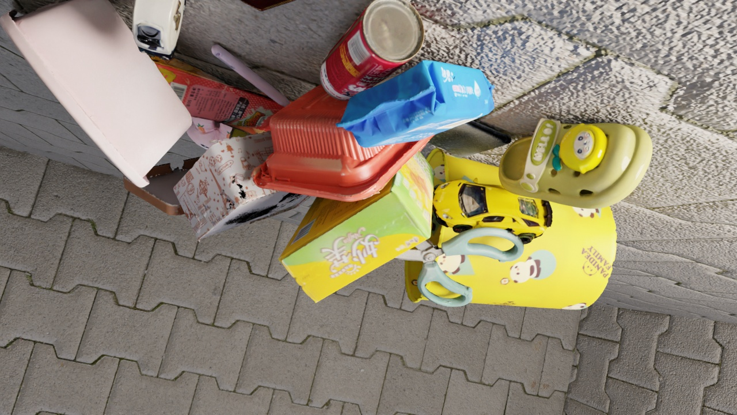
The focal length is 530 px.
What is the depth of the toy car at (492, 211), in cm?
65.9
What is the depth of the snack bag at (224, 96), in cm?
72.4
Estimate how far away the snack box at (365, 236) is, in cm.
64.0
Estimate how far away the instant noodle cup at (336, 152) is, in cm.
57.7
